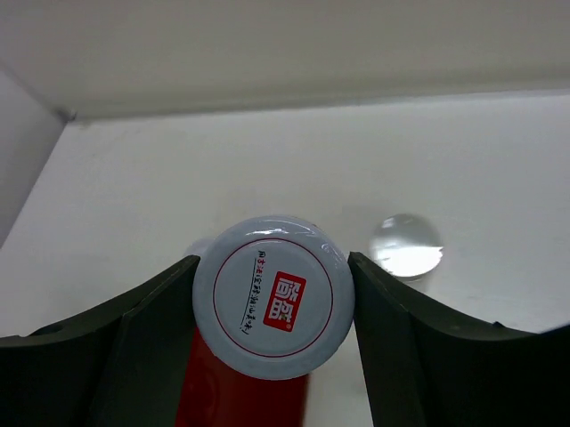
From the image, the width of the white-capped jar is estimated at 5.8 centimeters.
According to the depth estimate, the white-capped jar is 12.5 centimeters from the camera.
